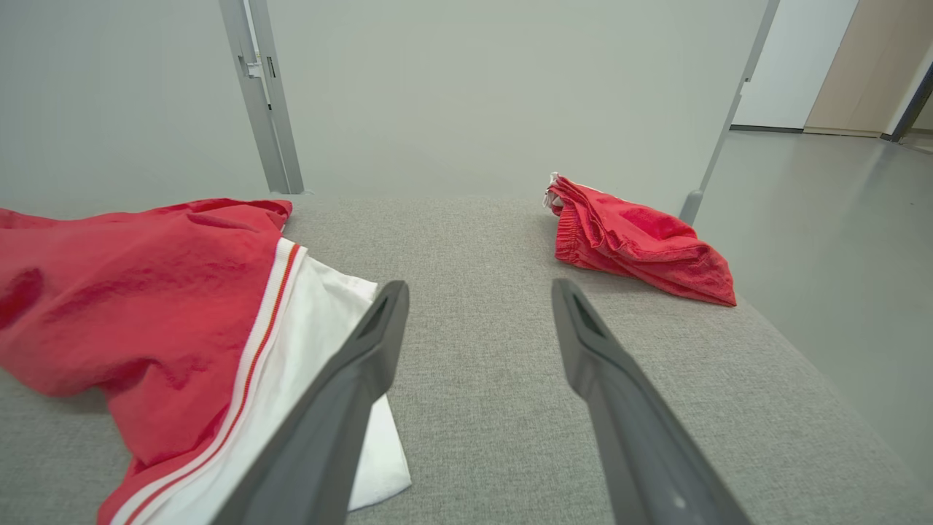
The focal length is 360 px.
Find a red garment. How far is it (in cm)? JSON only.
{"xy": [623, 239], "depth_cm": 27.5}
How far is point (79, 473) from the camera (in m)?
0.167
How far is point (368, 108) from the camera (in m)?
0.716
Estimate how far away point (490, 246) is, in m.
0.355
